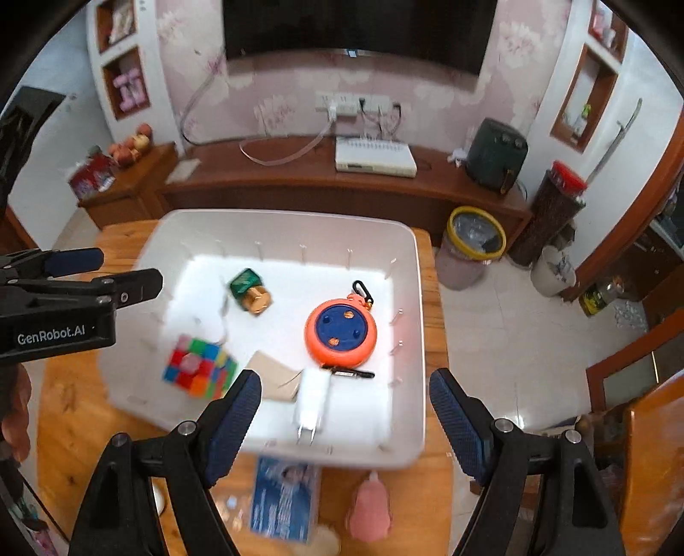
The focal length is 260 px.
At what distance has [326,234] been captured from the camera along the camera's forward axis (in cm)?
29.7

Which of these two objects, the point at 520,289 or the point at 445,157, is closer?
the point at 445,157

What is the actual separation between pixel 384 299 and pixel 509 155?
98.2 cm

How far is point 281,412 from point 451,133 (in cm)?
133.1

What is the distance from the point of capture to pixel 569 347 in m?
1.023

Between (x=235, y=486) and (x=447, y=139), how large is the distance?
4.687 ft

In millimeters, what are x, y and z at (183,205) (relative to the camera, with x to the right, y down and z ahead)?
(-760, -453, 1000)

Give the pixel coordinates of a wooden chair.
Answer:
[650, 449]

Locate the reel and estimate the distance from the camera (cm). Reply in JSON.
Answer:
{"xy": [341, 334], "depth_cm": 26.3}

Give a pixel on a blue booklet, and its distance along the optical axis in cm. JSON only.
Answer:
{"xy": [284, 496], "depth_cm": 17.7}

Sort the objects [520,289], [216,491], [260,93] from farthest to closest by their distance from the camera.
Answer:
[520,289], [260,93], [216,491]

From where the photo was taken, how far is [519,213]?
939mm

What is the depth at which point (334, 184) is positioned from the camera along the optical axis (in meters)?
0.911

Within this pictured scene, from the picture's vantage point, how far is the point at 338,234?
29.5 cm

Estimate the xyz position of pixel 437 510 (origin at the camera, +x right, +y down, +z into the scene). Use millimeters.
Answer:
(97, 221, 206)

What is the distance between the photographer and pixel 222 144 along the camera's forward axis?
3.436 ft

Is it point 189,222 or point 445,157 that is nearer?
point 189,222

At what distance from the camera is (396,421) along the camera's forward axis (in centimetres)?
23.4

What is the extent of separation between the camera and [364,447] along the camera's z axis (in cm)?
23.7

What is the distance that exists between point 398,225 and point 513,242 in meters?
1.250

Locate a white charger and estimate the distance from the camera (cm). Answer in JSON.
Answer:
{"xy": [312, 398], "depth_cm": 21.9}
